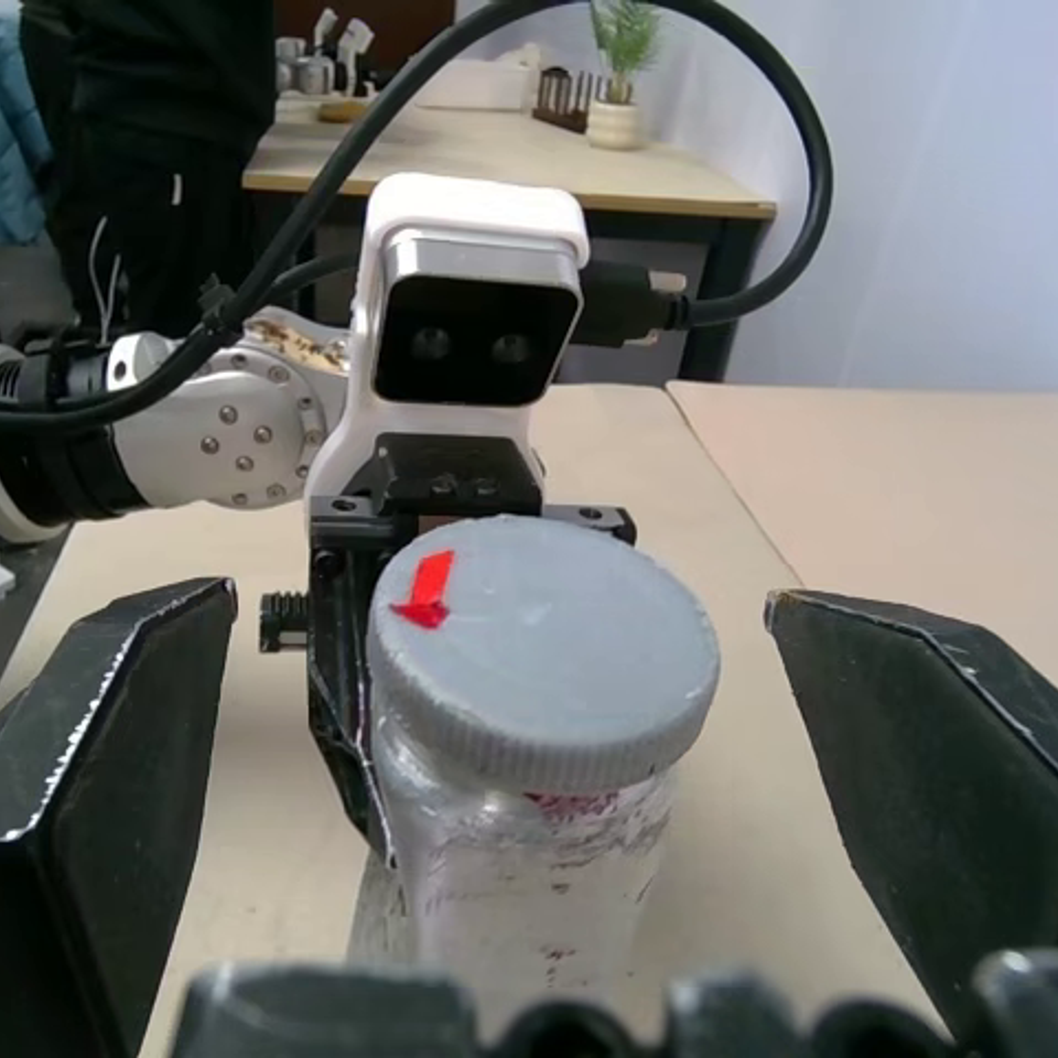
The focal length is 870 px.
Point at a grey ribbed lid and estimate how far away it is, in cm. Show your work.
Position in the image: (565, 677)
Opposite edges: (369, 655), (717, 655)
Apparent span = 717 - 369 = 348 px
Physical span ~ 4.2 cm
Depth = focal length * physical span / apparent span = 870 * 4.2 / 348 = 10.5 cm
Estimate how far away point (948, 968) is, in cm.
7.1
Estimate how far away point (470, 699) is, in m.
0.10
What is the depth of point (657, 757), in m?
0.10
